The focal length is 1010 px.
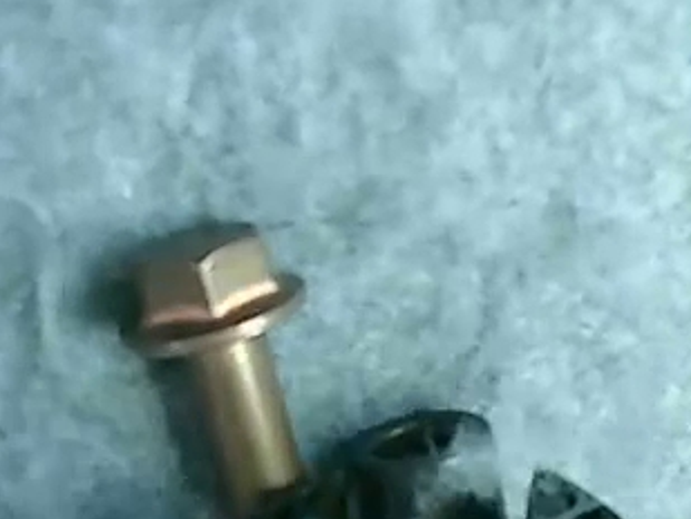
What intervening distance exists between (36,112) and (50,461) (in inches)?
1.55

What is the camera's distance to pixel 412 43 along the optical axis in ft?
0.40

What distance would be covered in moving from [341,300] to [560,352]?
0.105 feet

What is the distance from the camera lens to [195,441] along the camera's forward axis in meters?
0.12

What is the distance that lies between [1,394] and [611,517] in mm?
70

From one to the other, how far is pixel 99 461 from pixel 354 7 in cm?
6.1

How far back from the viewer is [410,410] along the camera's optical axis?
0.13 m

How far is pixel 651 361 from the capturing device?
13.8 centimetres

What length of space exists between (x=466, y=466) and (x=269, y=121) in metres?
0.05

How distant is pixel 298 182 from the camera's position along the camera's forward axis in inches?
4.77

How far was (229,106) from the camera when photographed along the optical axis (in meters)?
0.12

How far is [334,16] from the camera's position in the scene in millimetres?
120

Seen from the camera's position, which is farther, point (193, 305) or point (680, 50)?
point (680, 50)

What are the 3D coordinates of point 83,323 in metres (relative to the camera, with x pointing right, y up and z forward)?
(-0.030, -0.007, 0.117)

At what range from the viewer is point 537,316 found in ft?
0.43

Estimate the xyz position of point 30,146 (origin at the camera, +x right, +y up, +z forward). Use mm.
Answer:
(-34, 12, 113)

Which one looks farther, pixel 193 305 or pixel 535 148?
pixel 535 148

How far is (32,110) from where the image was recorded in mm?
113

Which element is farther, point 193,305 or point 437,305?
point 437,305

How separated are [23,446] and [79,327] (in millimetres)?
15

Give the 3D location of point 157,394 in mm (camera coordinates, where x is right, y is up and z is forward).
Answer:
(-22, -16, 120)
